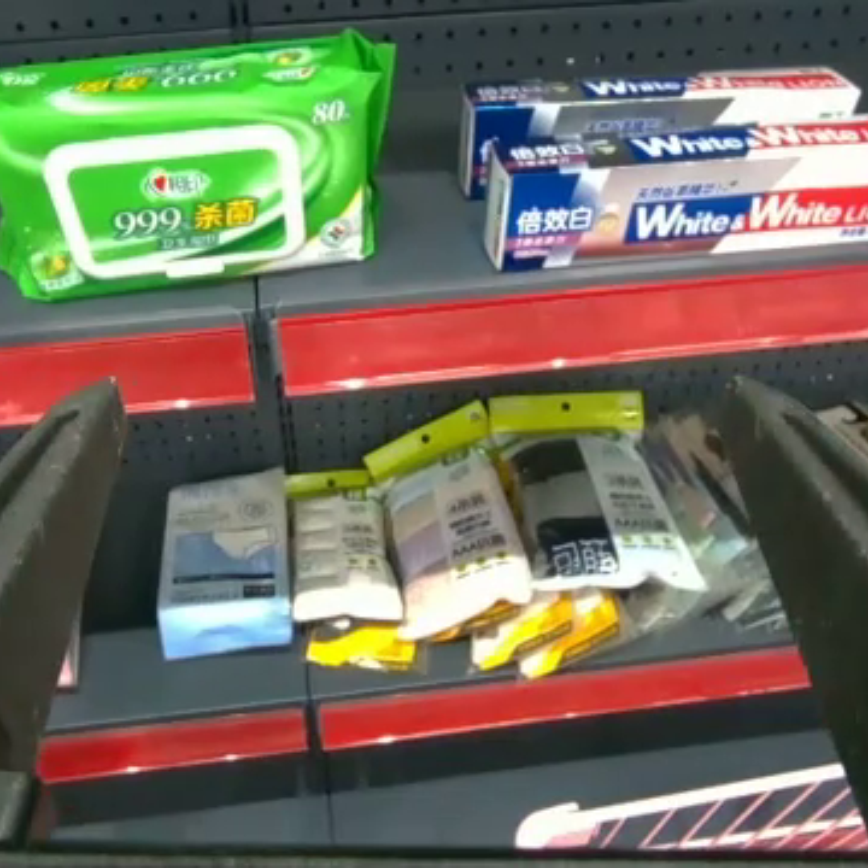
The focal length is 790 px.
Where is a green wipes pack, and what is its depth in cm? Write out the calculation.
Pixel: (167, 157)
Edge pixels: (153, 53), (175, 283)
Span in the image = √((175 − 153)² + (283 − 53)²) = 231 px
Real span ≈ 11.4 cm
Depth = focal length × real span ÷ span in the image = 790 × 11.4 ÷ 231 = 39.0 cm
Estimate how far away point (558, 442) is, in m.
0.864
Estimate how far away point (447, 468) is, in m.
0.837
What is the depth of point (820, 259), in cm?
45.5
